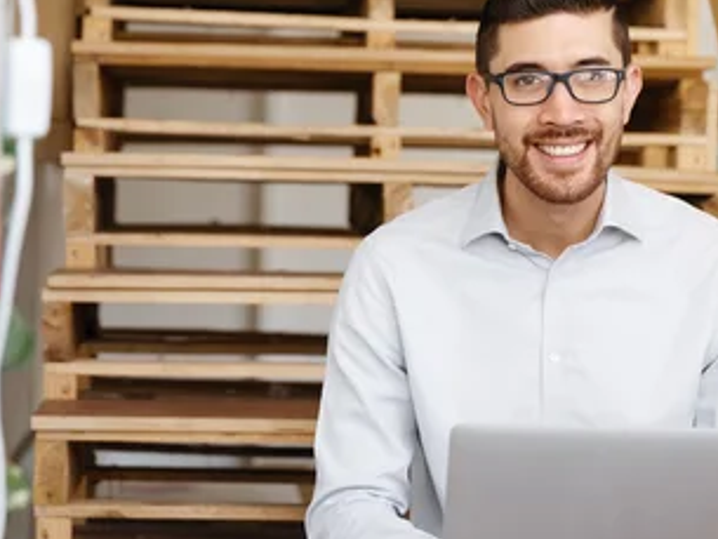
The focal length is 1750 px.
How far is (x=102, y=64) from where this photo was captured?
2.74 meters

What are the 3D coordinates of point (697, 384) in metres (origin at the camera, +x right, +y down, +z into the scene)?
(0.40, 0.13, 2.05)

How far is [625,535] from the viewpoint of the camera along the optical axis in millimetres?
1602

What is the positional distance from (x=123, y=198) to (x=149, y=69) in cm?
140

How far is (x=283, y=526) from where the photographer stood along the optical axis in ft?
8.53

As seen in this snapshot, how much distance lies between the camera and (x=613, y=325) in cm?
204

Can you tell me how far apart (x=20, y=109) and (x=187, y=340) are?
7.48 feet

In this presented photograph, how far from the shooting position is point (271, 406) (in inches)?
98.2

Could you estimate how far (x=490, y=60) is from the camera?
2.01 metres

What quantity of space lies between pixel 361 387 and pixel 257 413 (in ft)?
1.44

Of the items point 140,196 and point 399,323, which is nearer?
point 399,323

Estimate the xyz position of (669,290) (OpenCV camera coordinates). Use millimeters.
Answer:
(362, 25, 2044)

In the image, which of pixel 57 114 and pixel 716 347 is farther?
pixel 57 114

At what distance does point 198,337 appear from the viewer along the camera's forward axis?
122 inches

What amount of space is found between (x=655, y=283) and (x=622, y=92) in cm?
23

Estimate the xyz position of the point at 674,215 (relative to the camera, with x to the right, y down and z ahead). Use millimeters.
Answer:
(377, -65, 2096)

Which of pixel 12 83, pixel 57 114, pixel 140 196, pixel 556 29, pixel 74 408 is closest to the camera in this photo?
pixel 12 83

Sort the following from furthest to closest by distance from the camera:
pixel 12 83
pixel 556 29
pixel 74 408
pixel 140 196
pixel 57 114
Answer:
pixel 140 196, pixel 57 114, pixel 74 408, pixel 556 29, pixel 12 83

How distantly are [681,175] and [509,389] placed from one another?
730 mm

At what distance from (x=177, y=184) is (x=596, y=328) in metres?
2.44

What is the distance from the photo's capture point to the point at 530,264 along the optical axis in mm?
2058

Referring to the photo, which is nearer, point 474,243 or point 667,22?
point 474,243

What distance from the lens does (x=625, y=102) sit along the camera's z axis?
6.53 feet
